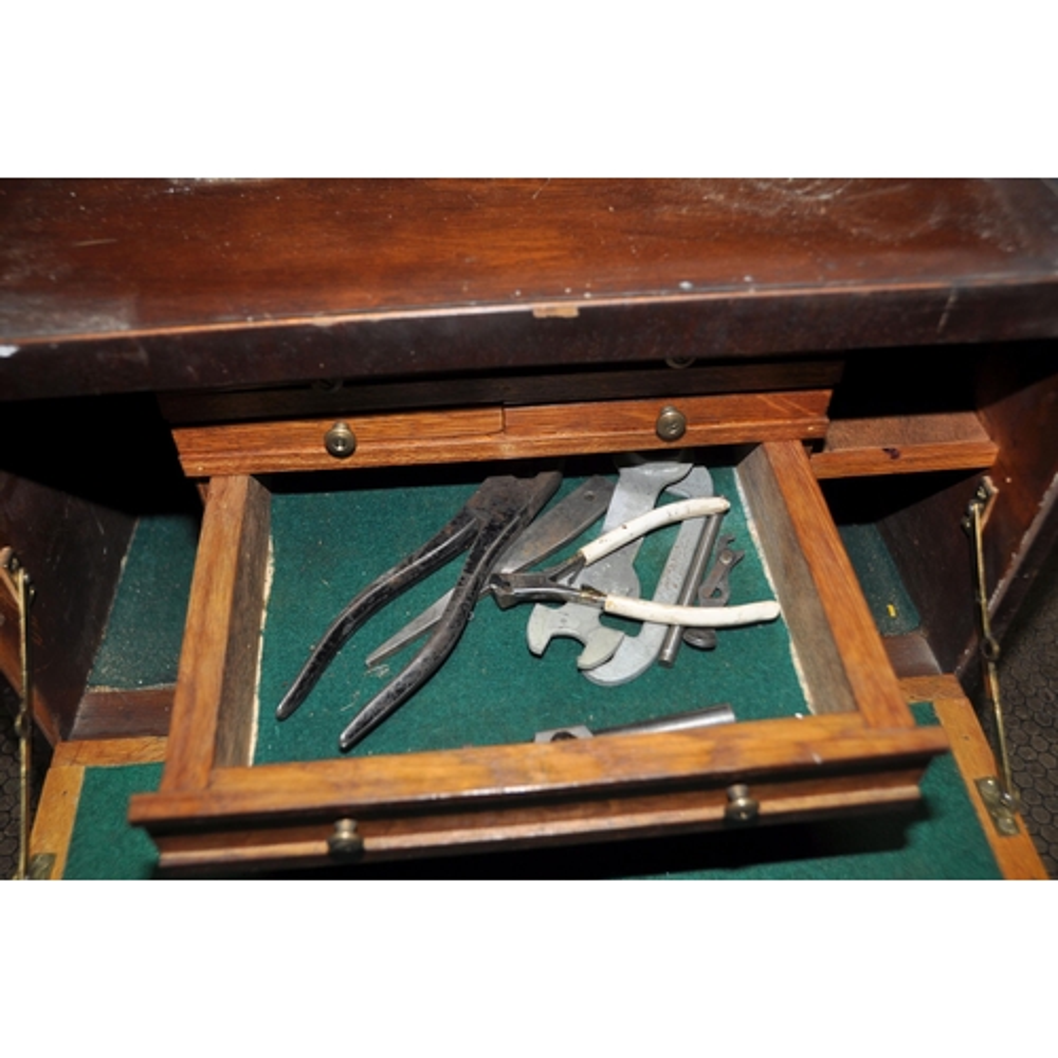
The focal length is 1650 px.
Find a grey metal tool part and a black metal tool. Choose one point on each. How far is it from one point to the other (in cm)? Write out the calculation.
Grey metal tool part: pixel (519, 553), depth ~ 65.0 cm
Black metal tool: pixel (451, 540), depth ~ 64.8 cm
Difference across the image ~ 2.7 cm
Depth difference = 65.0 - 64.8 = 0.2 cm
Total distance = sqrt(difference across the image**2 + depth difference**2) = sqrt(2.7**2 + 0.2**2) = 2.7 cm
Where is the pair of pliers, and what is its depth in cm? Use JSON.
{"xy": [621, 604], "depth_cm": 62.5}
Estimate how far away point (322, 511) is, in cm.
68.9
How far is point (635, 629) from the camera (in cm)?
64.4
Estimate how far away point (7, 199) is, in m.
0.607
